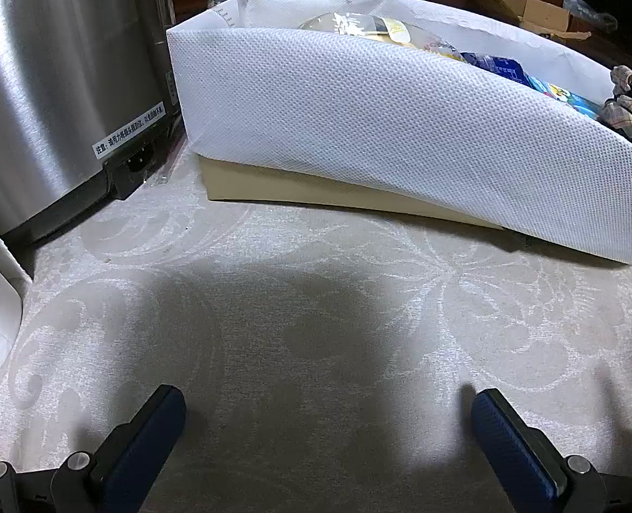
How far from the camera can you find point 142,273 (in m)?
0.15

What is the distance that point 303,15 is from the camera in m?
0.18

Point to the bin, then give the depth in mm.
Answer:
(432, 135), 108 mm

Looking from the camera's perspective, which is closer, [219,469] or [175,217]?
[219,469]

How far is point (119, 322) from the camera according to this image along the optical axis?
133 mm

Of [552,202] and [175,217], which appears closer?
[552,202]

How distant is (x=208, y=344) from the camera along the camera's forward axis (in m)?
0.12

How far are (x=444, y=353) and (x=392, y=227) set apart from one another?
7.1 centimetres

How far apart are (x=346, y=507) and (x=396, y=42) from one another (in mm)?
173

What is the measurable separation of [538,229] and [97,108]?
0.780 feet

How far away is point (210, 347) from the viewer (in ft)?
0.41

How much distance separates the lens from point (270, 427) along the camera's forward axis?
0.10 m

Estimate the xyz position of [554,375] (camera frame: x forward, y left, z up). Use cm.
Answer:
(10.9, -10.0, -4.7)

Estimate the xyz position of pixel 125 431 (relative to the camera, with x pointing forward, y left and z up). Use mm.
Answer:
(72, 53, -46)

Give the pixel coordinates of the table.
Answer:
(322, 314)

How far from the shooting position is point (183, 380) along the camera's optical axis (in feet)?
0.38

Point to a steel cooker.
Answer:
(32,80)

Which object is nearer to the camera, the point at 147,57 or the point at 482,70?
the point at 482,70

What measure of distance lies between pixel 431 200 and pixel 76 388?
172 mm

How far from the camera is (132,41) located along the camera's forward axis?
0.523 ft
